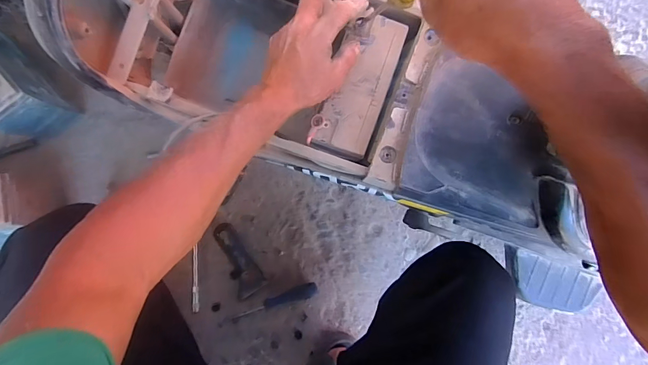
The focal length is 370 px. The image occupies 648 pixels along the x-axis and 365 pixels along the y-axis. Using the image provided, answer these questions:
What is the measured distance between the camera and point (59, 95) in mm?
655

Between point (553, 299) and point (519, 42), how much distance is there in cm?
54.6

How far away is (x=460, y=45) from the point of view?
0.248m

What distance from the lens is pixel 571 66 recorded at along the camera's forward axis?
213 millimetres

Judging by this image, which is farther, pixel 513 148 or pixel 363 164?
pixel 363 164

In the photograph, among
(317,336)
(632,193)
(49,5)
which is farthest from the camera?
(317,336)

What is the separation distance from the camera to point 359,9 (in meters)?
0.416

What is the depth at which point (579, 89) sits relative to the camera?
0.695 ft

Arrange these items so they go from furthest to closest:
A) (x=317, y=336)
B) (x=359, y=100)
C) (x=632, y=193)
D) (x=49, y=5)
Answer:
(x=317, y=336)
(x=359, y=100)
(x=49, y=5)
(x=632, y=193)

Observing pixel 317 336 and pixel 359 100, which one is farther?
pixel 317 336

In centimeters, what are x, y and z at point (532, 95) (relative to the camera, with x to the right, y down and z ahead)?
(13.1, -5.5, 23.0)

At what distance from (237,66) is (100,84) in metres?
0.259

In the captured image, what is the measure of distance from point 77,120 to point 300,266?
0.496 m

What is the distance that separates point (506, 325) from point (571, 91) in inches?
13.38

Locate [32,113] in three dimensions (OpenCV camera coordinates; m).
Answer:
(-0.451, -0.106, 0.565)

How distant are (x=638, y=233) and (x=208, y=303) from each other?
0.652m

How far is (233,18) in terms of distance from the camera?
592 millimetres

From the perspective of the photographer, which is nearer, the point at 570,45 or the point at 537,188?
the point at 570,45

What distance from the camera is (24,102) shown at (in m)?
0.543

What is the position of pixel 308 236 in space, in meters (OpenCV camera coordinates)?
(-0.031, 0.107, 0.727)

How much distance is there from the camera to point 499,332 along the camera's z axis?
1.461 ft

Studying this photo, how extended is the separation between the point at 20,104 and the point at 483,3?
630mm

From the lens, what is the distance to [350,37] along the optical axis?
0.460 m
